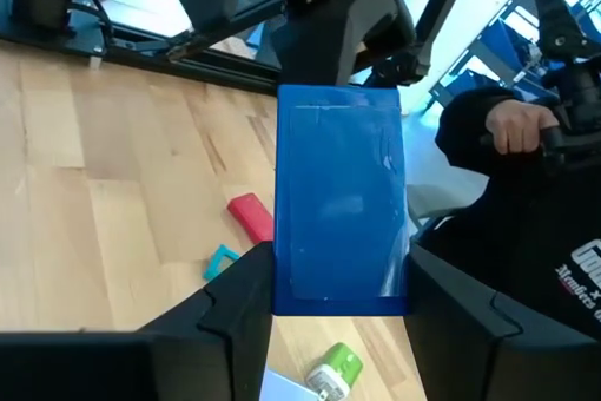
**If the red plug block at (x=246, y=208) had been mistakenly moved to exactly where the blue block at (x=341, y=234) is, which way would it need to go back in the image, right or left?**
Left.

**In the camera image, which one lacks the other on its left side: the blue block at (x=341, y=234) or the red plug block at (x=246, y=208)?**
The red plug block.

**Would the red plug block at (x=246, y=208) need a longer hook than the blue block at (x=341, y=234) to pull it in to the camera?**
Yes.

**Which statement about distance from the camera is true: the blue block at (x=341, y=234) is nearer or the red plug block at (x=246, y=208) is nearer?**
The blue block is nearer.

